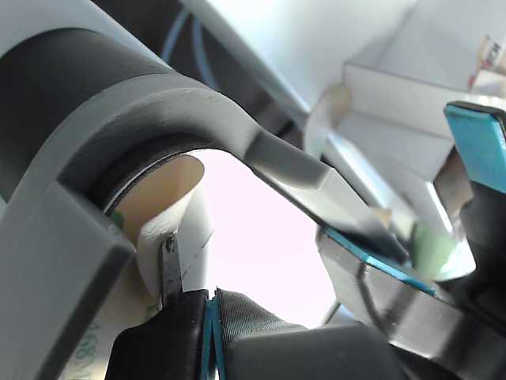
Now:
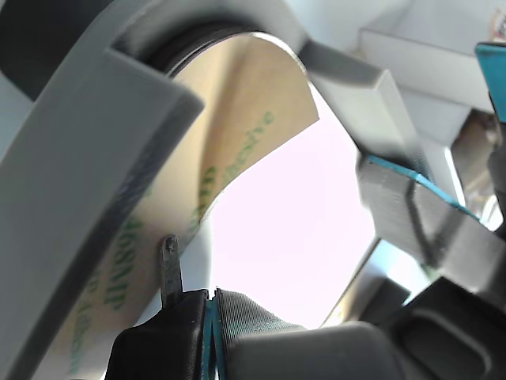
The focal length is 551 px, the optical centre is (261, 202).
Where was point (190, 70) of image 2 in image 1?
[130, 197]
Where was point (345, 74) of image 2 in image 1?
[291, 171]
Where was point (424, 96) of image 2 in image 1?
[409, 130]
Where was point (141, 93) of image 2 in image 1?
[79, 239]
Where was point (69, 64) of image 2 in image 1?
[22, 193]
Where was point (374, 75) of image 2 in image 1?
[319, 175]
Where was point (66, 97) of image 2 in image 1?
[20, 228]
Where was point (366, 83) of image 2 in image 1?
[310, 183]
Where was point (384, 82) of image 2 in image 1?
[330, 180]
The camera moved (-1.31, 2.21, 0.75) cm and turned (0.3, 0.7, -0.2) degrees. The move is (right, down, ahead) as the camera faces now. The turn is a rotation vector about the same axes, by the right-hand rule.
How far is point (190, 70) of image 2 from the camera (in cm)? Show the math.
Same point in image 1: (130, 197)
Lens distortion: small
Corrected for the turn = (130, 197) rotated by (-0.3, -0.7, 0.2) degrees = (123, 199)
Shift in y = 199 - 70 = 129 px
Pixels from centre = 199 - 202 = -3 px
Depth = (focal length * move down - pixels from centre * move ahead) / shift = (551 * 2.21 - (-3) * 0.75) / 129 = (1217.71 - (-2.25)) / 129 = 1219.96 / 129 = 9.5 cm
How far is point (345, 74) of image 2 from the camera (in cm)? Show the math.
Same point in image 1: (291, 171)
Lens distortion: too large to triangulate
Estimated depth: about 11.8 cm
